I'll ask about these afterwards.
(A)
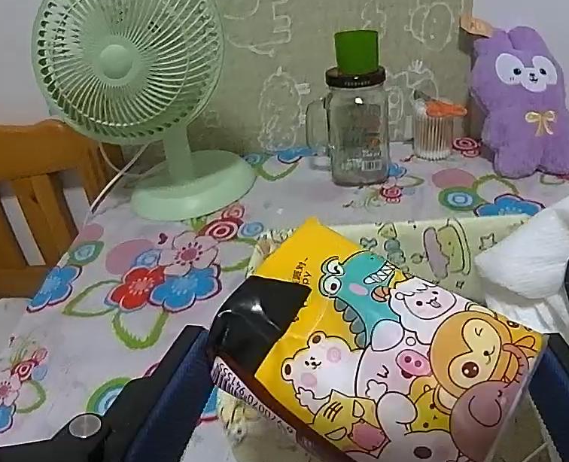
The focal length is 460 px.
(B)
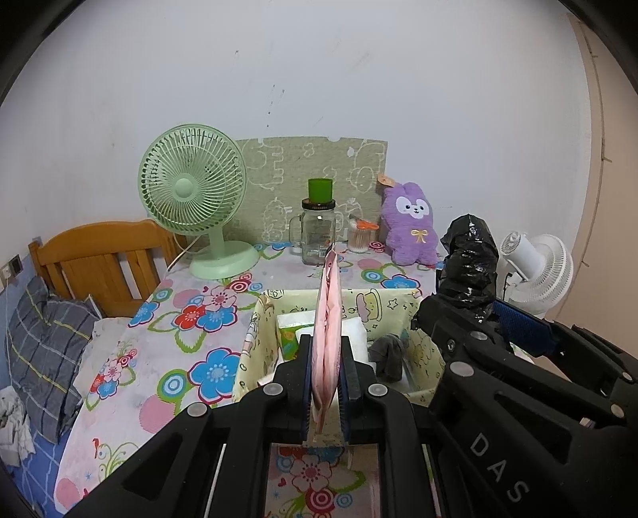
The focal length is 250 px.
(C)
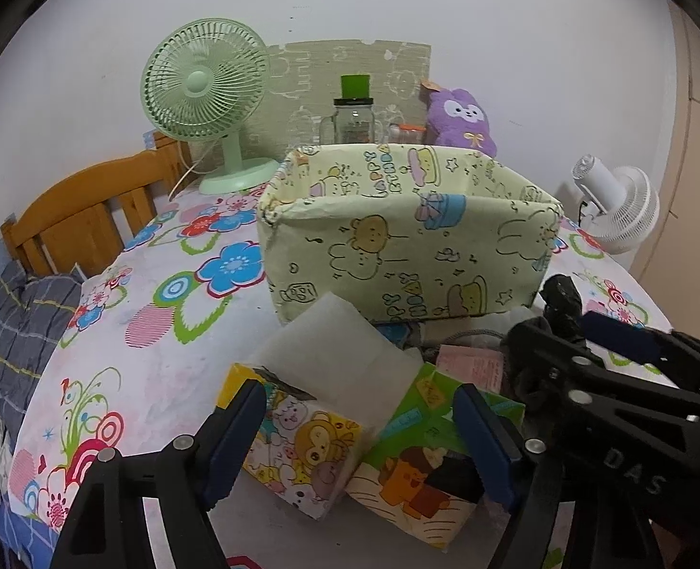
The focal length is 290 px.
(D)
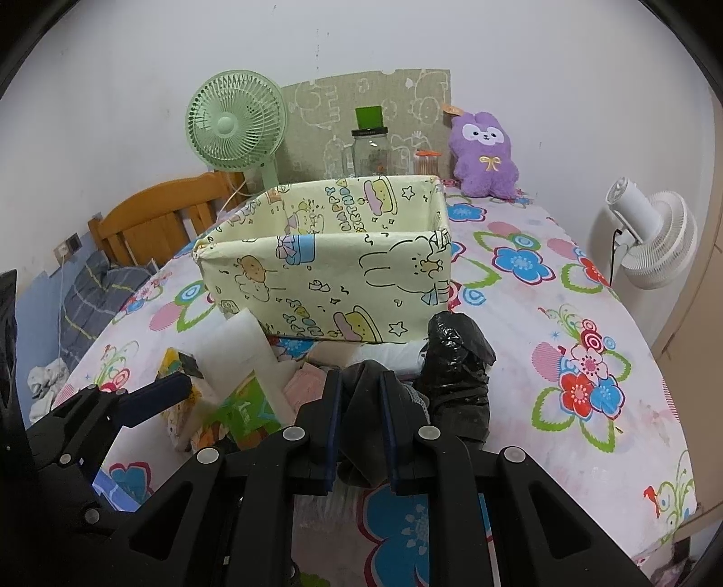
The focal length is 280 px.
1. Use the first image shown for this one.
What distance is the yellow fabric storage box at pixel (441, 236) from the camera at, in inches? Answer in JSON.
{"result_in": 12.1}
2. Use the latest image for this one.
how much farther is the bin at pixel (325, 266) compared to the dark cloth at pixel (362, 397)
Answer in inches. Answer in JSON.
{"result_in": 2.4}
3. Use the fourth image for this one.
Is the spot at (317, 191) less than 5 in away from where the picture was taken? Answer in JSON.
{"result": false}
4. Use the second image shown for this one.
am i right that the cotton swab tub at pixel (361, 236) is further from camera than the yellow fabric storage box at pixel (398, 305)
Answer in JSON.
{"result": true}
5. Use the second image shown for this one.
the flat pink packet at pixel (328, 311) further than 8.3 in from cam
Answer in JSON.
{"result": false}
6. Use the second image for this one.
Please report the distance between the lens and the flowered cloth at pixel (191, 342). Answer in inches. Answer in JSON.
{"result_in": 13.2}
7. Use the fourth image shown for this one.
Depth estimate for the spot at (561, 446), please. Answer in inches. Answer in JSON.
{"result_in": 5.1}
